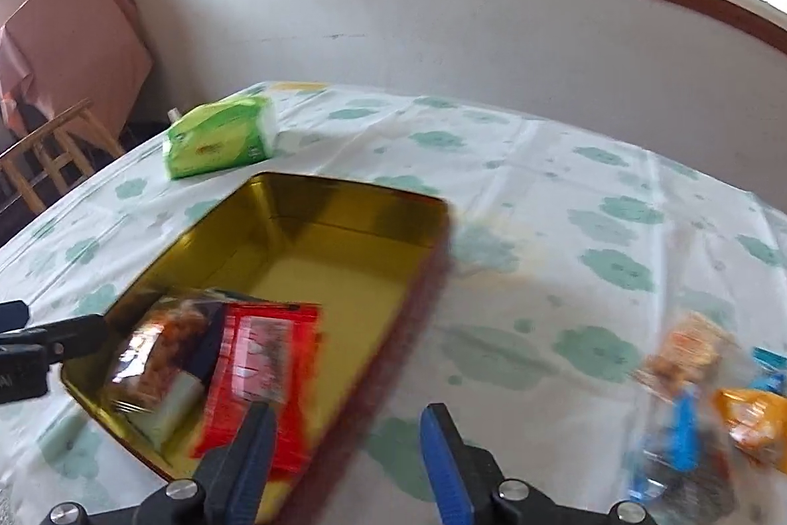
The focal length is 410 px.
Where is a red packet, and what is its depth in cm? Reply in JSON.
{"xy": [267, 358], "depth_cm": 19.9}
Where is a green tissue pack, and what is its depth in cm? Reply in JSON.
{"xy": [229, 133], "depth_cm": 43.4}
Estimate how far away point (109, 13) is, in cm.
152.4
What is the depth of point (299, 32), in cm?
129.2
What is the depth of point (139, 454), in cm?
16.8
